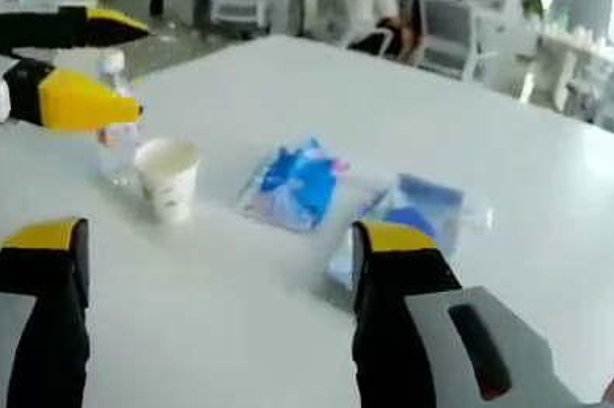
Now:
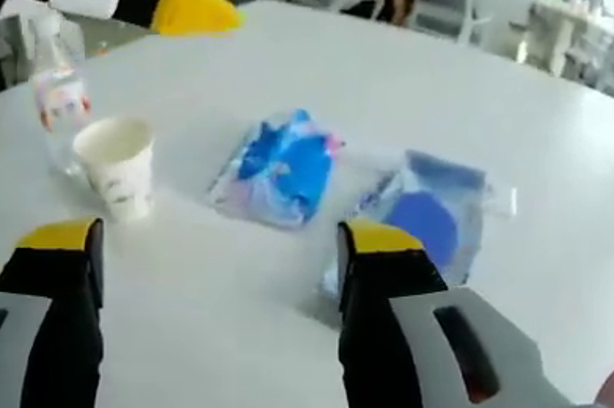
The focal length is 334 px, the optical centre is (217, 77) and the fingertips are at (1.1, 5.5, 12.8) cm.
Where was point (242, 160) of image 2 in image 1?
[263, 178]
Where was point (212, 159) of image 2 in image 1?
[240, 175]
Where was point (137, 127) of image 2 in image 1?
[187, 147]
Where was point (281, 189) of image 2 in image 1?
[297, 199]
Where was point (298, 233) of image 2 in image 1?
[308, 235]
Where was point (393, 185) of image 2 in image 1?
[384, 202]
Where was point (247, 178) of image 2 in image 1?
[269, 190]
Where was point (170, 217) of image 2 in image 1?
[205, 219]
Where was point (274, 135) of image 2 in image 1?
[290, 158]
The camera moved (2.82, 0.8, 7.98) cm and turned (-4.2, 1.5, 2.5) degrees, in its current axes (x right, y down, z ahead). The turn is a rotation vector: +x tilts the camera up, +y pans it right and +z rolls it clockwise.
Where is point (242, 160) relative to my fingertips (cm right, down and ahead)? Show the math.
In image 1: (263, 178)
Lens distortion: too large to triangulate
Depth by eye ≈ 34.7 cm
Right of the camera ≈ 2.7 cm
Down from the camera ≈ 8.8 cm
From the fingertips = (right, down, depth) - fingertips = (2.7, 8.8, 34.7) - (1.1, 5.5, 12.8) = (1.6, 3.3, 21.9) cm
Would closing now pinch that exact spot? no
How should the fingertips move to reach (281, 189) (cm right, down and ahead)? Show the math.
In image 1: (297, 199)
Lens distortion: too large to triangulate
Depth by eye ≈ 28.8 cm
Right of the camera ≈ 5.9 cm
Down from the camera ≈ 10.1 cm
From the fingertips = (right, down, depth) - fingertips = (5.9, 10.1, 28.8) - (1.1, 5.5, 12.8) = (4.8, 4.6, 16.0) cm
Would closing now pinch that exact spot? no
